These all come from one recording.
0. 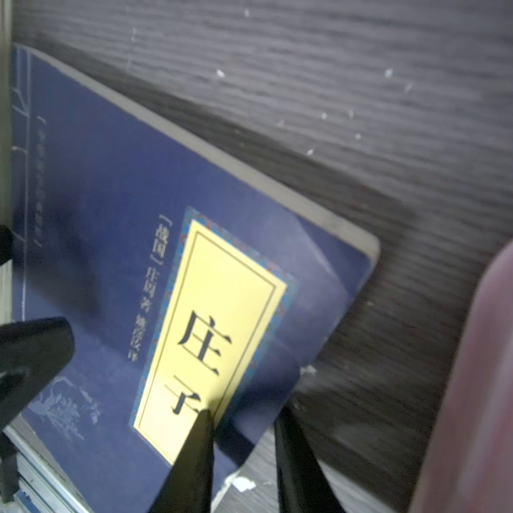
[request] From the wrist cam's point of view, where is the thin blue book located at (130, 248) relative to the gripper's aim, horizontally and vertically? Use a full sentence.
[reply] For the TCP to aim directly at the thin blue book located at (130, 248), the required in-plane correction is 3.8cm left and 4.8cm up.
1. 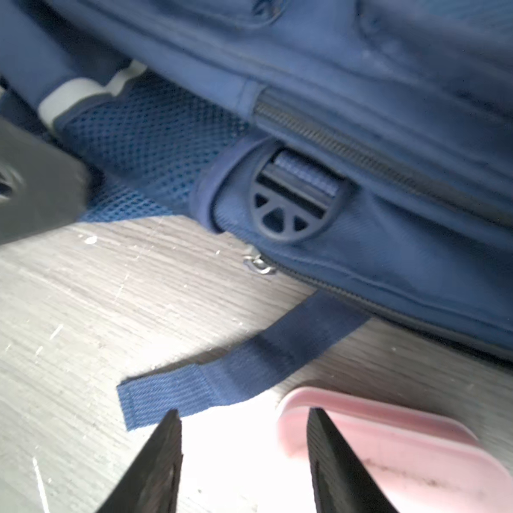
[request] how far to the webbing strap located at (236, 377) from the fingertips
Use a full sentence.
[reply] The webbing strap located at (236, 377) is located 5.0cm from the end effector's fingertips.
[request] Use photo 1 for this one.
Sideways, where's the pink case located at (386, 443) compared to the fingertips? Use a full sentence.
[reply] The left/right gap between the gripper fingers and the pink case located at (386, 443) measures 5.2cm right.
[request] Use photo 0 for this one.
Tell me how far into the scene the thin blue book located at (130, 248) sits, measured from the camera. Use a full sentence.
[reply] From the lens, the thin blue book located at (130, 248) is about 9.4cm away.
